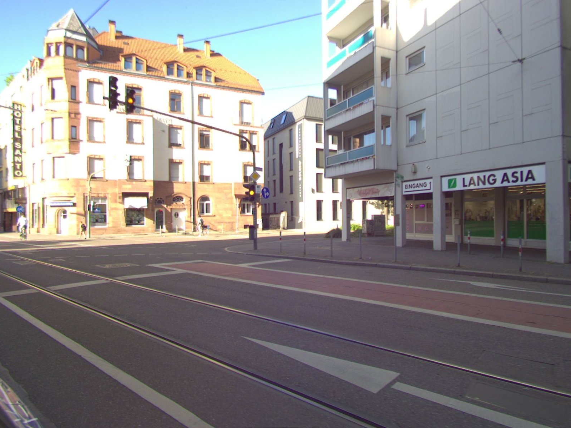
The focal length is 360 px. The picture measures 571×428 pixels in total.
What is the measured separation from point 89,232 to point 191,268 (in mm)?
24378

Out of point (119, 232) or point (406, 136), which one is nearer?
point (406, 136)

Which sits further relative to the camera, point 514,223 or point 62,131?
point 62,131

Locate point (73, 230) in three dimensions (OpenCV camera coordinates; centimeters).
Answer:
(-1968, 150, 3299)

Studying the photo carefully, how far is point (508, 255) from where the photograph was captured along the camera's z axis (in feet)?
43.9

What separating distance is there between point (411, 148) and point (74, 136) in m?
30.8

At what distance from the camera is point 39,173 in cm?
3503

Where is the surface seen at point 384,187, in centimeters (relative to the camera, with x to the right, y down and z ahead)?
(515, -135, 1847)

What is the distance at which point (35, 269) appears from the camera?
11.0 metres

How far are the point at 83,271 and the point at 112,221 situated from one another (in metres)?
26.5

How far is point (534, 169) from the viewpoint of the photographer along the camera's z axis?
1198 centimetres

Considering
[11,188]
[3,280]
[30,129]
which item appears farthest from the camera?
[11,188]

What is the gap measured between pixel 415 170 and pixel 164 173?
89.6ft

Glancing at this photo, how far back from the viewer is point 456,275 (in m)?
9.86

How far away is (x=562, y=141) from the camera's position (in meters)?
11.1

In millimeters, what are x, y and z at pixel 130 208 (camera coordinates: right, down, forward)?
(-14879, -511, 34052)

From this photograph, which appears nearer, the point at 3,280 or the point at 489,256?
the point at 3,280

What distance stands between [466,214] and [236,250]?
1238cm

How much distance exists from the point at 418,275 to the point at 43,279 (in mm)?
9925

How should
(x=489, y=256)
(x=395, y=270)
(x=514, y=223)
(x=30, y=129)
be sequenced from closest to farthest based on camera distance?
(x=395, y=270) → (x=489, y=256) → (x=514, y=223) → (x=30, y=129)

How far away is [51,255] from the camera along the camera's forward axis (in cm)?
1537

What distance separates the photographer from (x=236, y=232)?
36.6 m

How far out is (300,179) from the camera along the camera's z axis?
4414 centimetres
